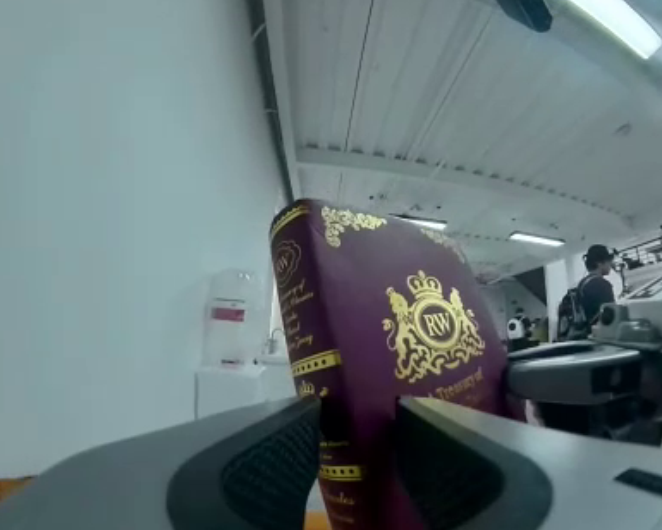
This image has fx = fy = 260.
Pixel (499, 67) — depth?
Answer:
I'd say 1.45 metres.
Is the distance from the camera to pixel (344, 90) greater than the distance to pixel (179, 265)? True or false?
Answer:
true
Is pixel (270, 357) more distant from the camera than 3 metres? True or false?
Answer:
false
I'd like the distance from the camera to pixel (265, 219).
Answer:
It's 2.44 metres away.
